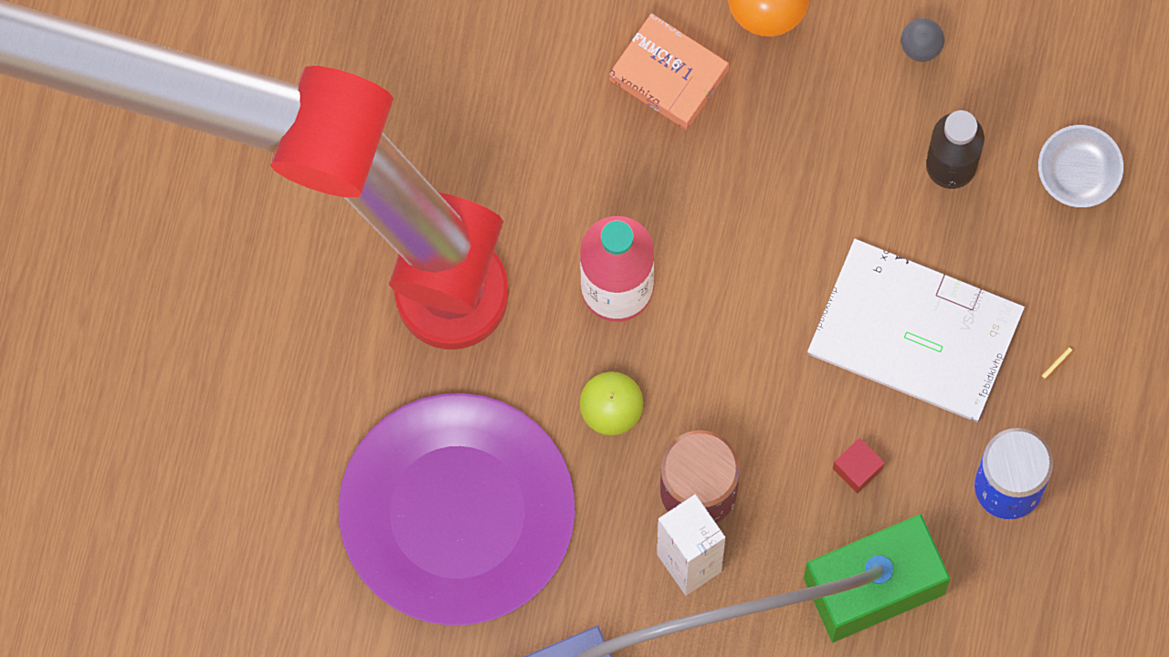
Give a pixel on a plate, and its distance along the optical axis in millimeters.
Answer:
(456,509), 4964 millimeters

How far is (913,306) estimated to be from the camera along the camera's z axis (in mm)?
4998

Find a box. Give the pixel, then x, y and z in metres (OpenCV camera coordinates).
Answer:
(690, 545), at (0.098, 0.199, 4.771)

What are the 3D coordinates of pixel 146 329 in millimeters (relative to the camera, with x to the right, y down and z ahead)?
(-423, 1, 5008)

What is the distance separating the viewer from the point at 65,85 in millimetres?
4554

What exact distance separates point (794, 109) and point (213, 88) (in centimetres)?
75.2

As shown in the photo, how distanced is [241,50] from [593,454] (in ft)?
1.738

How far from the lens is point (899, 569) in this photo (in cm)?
485.8

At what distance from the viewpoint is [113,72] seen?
14.873 feet

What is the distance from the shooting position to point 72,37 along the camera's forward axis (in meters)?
4.547

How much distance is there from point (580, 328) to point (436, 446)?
18.1 cm

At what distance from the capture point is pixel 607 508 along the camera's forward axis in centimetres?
496.7

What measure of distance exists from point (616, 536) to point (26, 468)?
1.870ft

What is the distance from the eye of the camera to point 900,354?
4.987m

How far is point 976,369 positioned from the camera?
4.984 m

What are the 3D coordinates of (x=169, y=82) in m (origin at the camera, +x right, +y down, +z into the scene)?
(-0.362, -0.215, 4.523)
